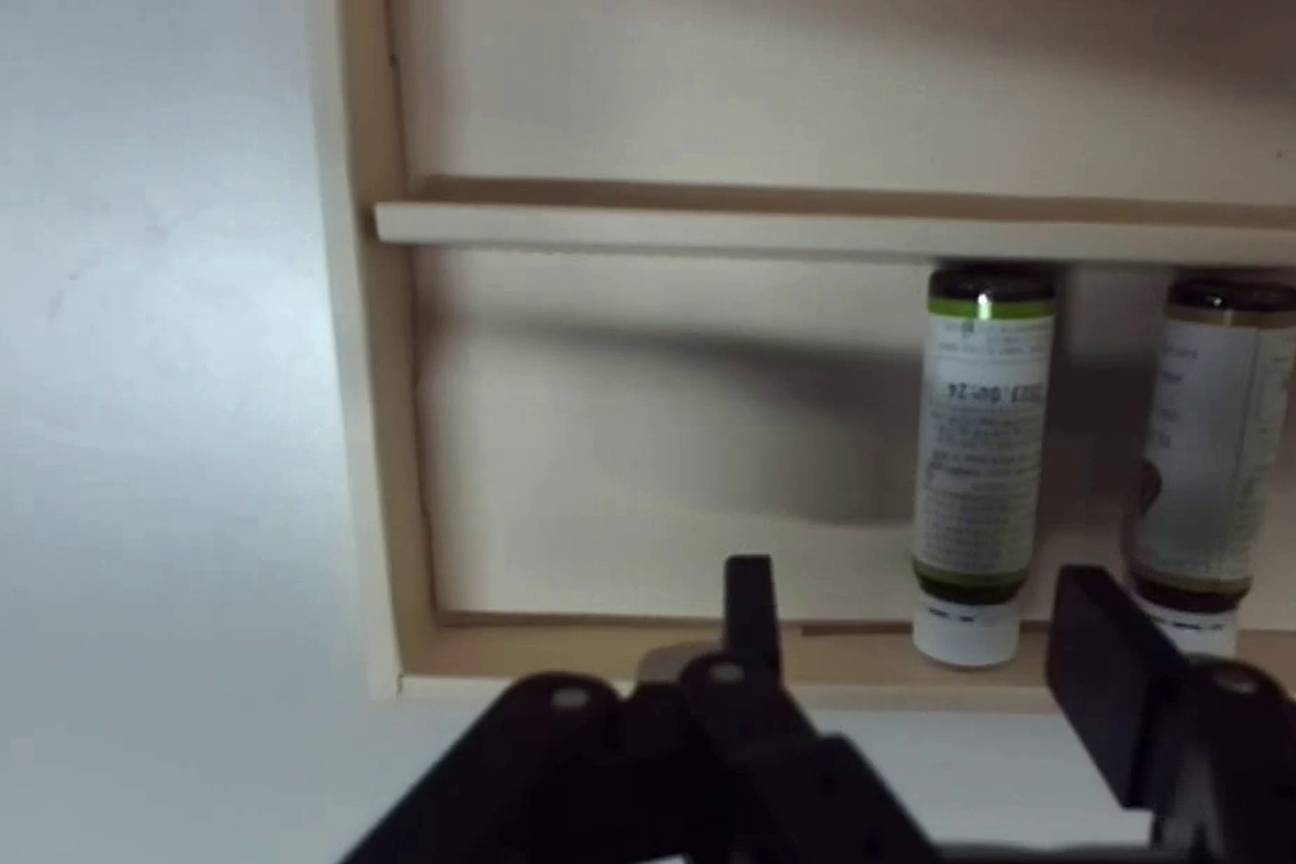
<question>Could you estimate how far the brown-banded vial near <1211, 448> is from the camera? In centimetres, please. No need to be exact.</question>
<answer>~20cm</answer>
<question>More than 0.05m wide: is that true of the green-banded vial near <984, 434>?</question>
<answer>No</answer>
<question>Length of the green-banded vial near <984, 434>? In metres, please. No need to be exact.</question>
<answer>~0.08m</answer>
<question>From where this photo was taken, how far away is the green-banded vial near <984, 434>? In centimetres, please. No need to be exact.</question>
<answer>~19cm</answer>
